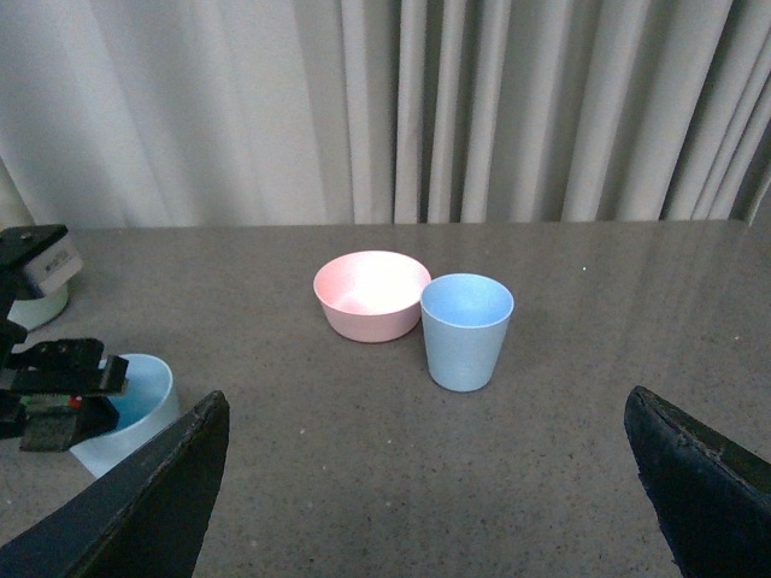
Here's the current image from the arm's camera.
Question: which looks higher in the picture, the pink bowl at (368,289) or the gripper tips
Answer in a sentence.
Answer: In the picture, the pink bowl at (368,289) appears higher than the gripper tips.

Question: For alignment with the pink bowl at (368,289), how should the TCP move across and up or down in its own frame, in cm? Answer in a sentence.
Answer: The sideways and vertical offset from the gripper's axis to the pink bowl at (368,289) is 2.9cm left and 20.0cm down.

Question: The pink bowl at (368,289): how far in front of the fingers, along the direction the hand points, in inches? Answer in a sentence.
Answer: Measured along the approach axis, the fingertips are short of the pink bowl at (368,289) by 15.8in.

